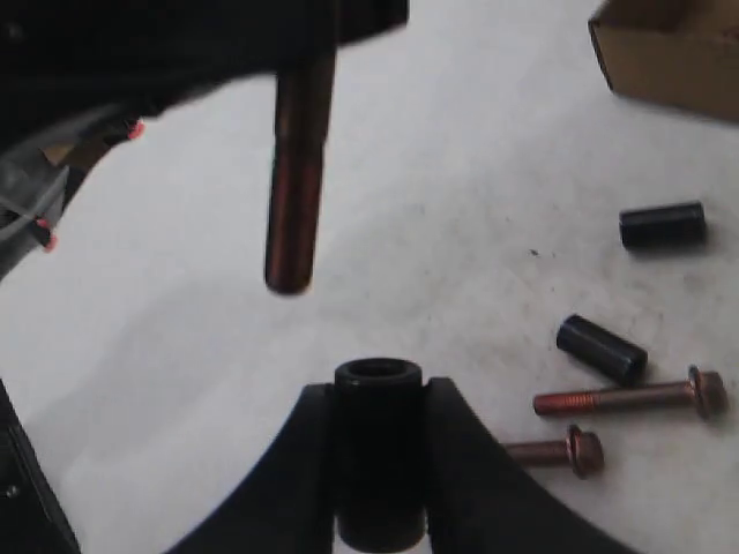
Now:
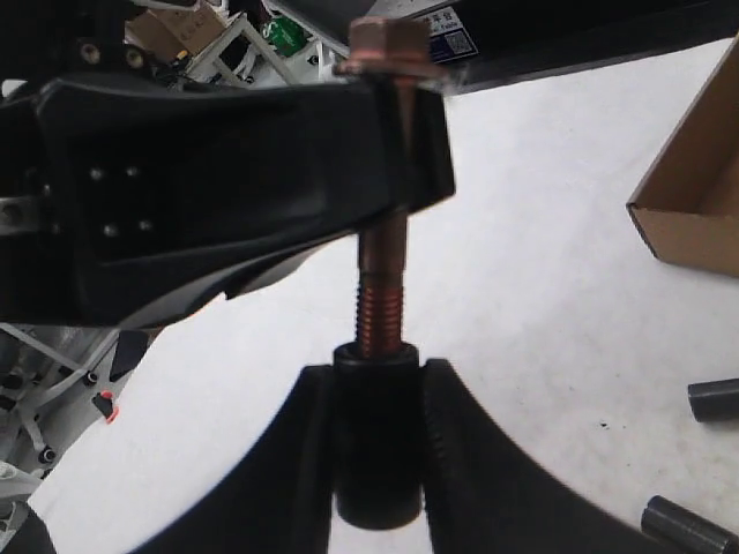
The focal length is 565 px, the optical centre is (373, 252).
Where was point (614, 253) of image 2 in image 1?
[570, 86]
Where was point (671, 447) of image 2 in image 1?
[595, 272]
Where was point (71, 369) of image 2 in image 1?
[17, 214]
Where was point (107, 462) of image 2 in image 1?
[46, 293]
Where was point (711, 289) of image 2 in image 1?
[661, 121]
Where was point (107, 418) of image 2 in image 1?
[45, 247]
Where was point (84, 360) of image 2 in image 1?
[32, 206]
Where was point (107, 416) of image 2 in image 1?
[45, 245]
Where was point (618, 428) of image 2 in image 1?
[547, 256]
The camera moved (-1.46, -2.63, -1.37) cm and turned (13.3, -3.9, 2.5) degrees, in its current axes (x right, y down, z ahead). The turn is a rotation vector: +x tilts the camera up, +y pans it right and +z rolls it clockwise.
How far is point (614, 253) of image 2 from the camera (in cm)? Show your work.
In image 1: (570, 86)
Lens distortion: small
Corrected for the turn = (570, 86) rotated by (-13.3, 3.9, -2.5) degrees = (601, 210)
Parallax in y = 210 − 253 = -43 px
Pixels from centre = 210 − 252 = -42 px
Depth = (focal length × move down − pixels from centre × move ahead) / parallax = (565 × (-2.63) − (-42) × (-1.37)) / (-43) = (-1485.95 − 57.54) / (-43) = -1543.49 / (-43) = 35.9 cm
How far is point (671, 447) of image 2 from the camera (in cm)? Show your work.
In image 1: (595, 272)
Lens distortion: small
Corrected for the turn = (595, 272) rotated by (-13.3, 3.9, -2.5) degrees = (653, 398)
Parallax in y = 398 − 447 = -49 px
Pixels from centre = 398 − 252 = 146 px
Depth = (focal length × move down − pixels from centre × move ahead) / parallax = (565 × (-2.63) − 146 × (-1.37)) / (-49) = (-1485.95 − (-200.02)) / (-49) = -1285.93 / (-49) = 26.2 cm
